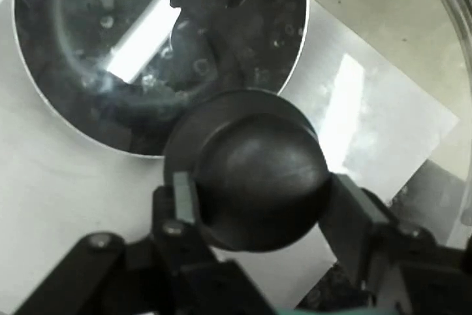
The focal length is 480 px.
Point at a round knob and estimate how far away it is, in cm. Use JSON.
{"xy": [268, 175], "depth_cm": 15.2}
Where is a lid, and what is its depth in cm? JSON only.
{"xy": [52, 196], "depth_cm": 54.5}
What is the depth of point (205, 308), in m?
0.091
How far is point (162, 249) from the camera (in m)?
0.118
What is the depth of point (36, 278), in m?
0.579
